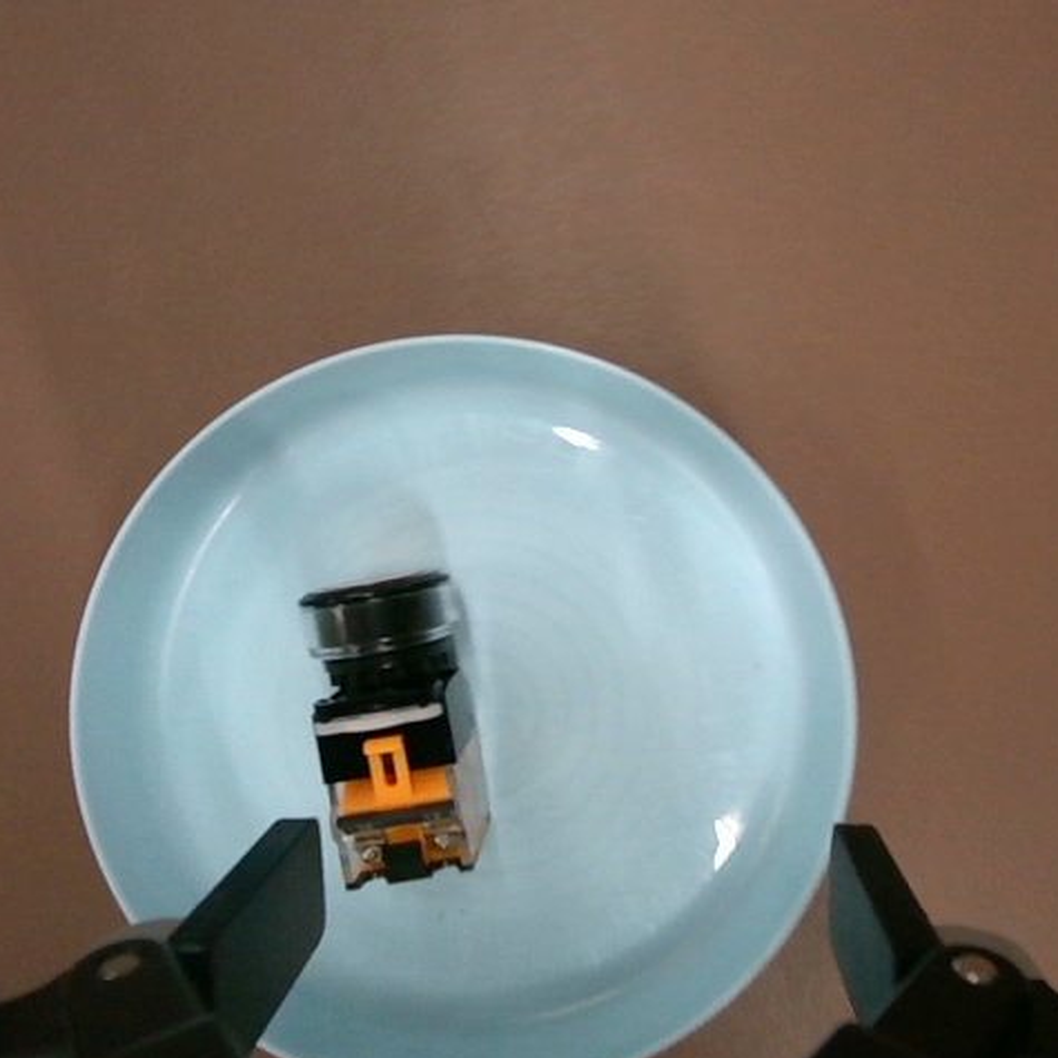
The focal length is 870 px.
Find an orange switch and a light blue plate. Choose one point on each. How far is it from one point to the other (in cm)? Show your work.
Orange switch: at (390, 747), depth ≈ 18.7 cm
Light blue plate: at (647, 580), depth ≈ 22.1 cm
Difference across the image ≈ 6.6 cm
Depth difference = 22.1 − 18.7 = 3.4 cm
Straight-line distance = √(difference across the image² + depth difference²) = √(6.6² + 3.4²) = 7.4 cm
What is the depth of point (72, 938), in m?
0.22
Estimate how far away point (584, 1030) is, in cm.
22.1
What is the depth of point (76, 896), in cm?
22.2
